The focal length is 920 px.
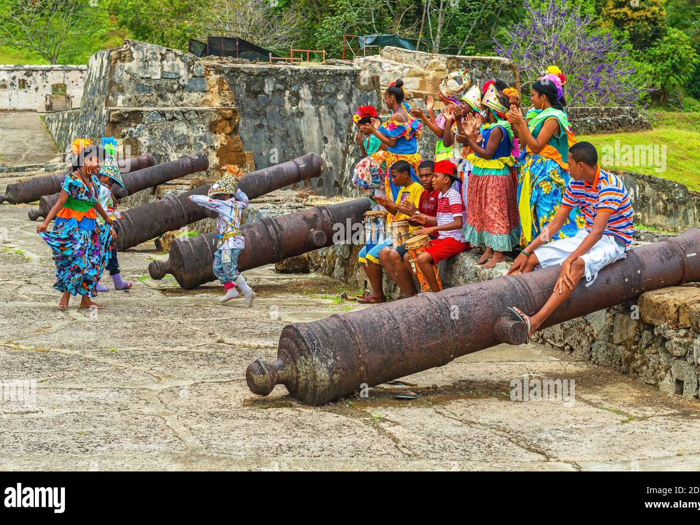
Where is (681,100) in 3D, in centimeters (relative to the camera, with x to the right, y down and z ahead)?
(1239, -604, 3418)

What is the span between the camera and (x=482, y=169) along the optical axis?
6.64 m

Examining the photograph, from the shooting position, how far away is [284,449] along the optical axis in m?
3.81

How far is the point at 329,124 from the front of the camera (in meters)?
17.5

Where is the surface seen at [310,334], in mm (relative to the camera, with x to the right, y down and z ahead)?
(-188, 345, 4406)

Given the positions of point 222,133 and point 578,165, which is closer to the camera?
point 578,165

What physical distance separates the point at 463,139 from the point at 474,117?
18cm

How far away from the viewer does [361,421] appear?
170 inches

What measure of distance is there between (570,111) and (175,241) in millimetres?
15711

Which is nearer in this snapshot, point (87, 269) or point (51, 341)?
point (51, 341)

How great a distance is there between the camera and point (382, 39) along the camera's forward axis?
2691cm

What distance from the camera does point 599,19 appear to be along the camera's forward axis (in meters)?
31.9

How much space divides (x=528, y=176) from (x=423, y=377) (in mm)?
1699

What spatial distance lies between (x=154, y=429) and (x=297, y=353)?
763mm

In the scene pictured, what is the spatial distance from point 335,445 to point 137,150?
11955 mm

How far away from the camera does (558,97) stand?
19.8 ft

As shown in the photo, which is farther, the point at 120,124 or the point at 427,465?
the point at 120,124

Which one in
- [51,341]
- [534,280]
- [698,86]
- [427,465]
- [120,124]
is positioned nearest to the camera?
[427,465]

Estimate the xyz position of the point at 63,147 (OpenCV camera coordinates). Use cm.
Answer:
(-672, -271, 2169)

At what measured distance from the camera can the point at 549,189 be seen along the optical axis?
6092mm

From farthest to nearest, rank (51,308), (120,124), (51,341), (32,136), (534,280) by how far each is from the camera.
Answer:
(32,136) → (120,124) → (51,308) → (51,341) → (534,280)

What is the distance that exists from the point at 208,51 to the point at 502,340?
66.4 feet

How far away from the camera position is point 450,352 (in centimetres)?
474
